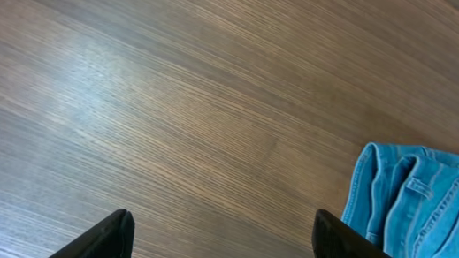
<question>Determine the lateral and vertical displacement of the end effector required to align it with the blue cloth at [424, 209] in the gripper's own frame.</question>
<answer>In the tool frame, pointing the fingers straight at the blue cloth at [424, 209] calls for a shift of 25.1 cm right and 18.2 cm down.</answer>
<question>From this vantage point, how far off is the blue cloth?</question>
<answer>From the look of it, the blue cloth is 35.5 cm from the camera.</answer>
